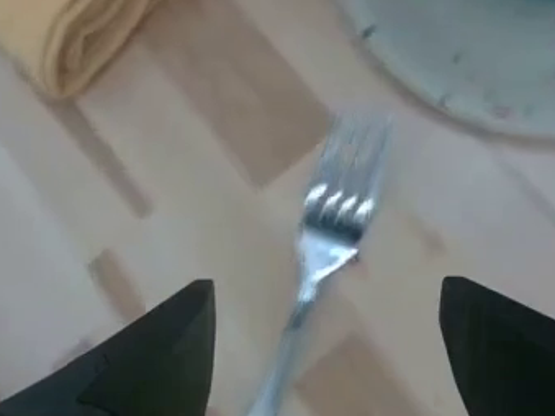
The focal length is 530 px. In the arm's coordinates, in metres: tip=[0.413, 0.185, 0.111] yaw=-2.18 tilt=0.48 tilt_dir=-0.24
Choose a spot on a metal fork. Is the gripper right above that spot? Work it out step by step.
Metal fork: pixel (318, 259)
Spot straight below the gripper: (357, 274)
Gap right in the image ≈ -0.017 m
Gap up in the image ≈ 0.007 m
Image right, in the arm's axes = (cos(yaw), sin(yaw)) = (cos(-2.18), sin(-2.18)) = (-0.572, -0.820)
Image up, in the arm's axes = (-sin(yaw), cos(yaw)) = (0.820, -0.572)
Move = gap right × image right + gap up × image up = -0.017 × (-0.572, -0.820) + 0.007 × (0.820, -0.572) = (0.015, 0.010) m
New position = tip + move = (0.413, 0.185) + (0.015, 0.010) = (0.428, 0.195) m
Length of the move = √(0.015² + 0.010²) = 0.018 m
Lined up (within 0.02 m)? 0.018 < 0.02, so yes
